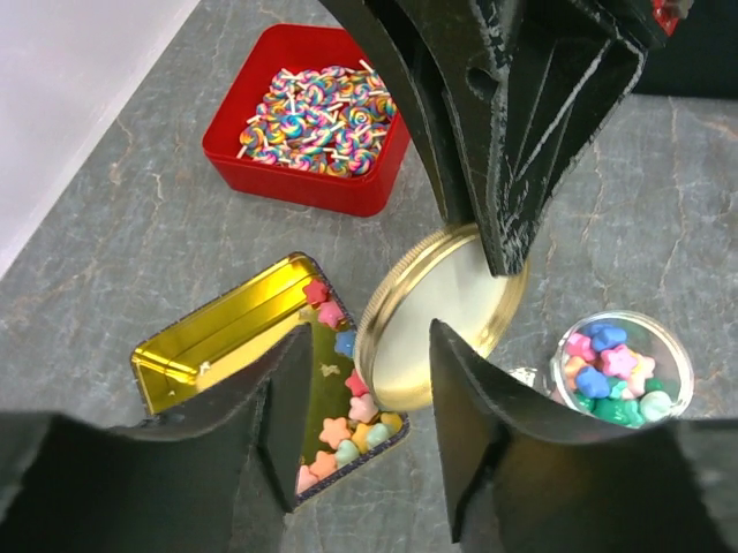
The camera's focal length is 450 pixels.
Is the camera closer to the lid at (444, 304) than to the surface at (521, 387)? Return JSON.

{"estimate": false}

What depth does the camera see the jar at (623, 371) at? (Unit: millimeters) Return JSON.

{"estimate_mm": 307}

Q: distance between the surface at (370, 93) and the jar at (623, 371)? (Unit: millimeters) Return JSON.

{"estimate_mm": 350}

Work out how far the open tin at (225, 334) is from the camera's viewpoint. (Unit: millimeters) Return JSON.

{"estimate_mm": 403}

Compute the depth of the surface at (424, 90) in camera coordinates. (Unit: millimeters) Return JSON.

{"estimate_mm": 123}

